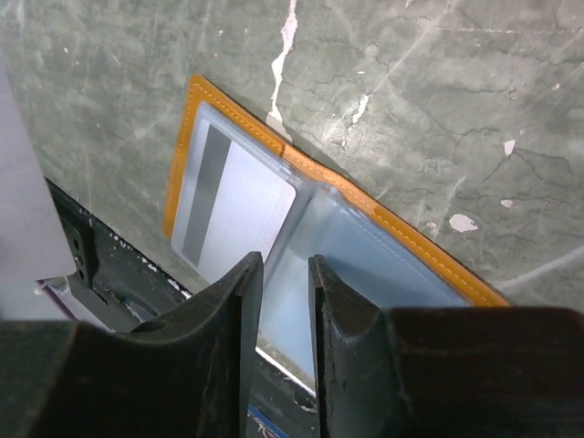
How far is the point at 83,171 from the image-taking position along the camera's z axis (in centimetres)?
25.5

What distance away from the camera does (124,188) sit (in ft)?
0.764

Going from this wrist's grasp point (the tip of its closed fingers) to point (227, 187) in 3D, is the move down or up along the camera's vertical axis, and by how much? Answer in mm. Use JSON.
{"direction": "up", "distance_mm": 30}

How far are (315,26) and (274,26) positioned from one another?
0.058 ft

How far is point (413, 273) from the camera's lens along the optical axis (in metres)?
0.130

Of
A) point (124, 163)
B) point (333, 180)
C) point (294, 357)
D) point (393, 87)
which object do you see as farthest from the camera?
point (124, 163)

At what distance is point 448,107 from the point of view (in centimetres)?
11.0

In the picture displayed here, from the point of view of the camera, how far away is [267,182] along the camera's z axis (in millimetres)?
145

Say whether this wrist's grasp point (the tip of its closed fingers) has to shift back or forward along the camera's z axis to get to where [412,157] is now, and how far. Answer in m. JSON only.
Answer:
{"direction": "back", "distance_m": 0.027}

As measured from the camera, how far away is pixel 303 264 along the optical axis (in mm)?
157

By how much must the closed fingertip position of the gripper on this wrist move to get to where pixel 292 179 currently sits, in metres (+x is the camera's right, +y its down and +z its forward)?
(0.001, -0.031, -0.010)

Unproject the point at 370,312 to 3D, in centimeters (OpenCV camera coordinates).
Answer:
(1.6, 2.2, 8.3)

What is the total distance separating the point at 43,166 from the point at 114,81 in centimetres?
14.8

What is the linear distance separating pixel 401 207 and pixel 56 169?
274mm

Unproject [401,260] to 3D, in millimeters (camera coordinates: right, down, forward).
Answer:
(38, 16, 131)

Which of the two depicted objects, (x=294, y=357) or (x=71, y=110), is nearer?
(x=294, y=357)

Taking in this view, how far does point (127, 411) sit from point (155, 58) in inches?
6.63

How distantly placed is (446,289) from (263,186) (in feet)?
0.262

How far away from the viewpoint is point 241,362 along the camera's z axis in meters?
0.100

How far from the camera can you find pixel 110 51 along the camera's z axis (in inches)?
7.37

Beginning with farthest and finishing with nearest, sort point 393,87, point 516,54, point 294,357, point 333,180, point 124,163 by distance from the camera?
point 124,163, point 294,357, point 333,180, point 393,87, point 516,54

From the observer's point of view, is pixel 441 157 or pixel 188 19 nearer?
pixel 441 157

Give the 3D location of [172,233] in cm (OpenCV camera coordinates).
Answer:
(-7.1, 0.9, 20.2)

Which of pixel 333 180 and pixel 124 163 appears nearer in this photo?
pixel 333 180

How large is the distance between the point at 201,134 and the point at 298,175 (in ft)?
0.164

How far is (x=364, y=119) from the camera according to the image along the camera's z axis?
12.6cm

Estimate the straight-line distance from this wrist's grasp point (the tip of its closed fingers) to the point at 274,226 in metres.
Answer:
0.015
